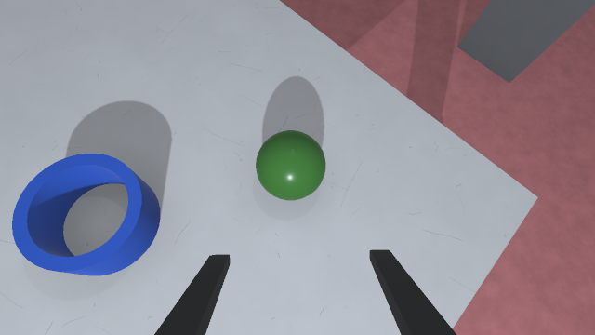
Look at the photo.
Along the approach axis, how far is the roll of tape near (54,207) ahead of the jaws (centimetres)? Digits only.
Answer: 16.2
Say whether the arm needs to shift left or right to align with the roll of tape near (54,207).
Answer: left
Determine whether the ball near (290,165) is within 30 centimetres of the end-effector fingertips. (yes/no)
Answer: Yes
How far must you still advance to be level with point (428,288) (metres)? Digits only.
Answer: 0.156
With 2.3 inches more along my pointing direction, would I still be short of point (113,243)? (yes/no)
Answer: Yes
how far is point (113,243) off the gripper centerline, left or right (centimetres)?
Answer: left: 14.3
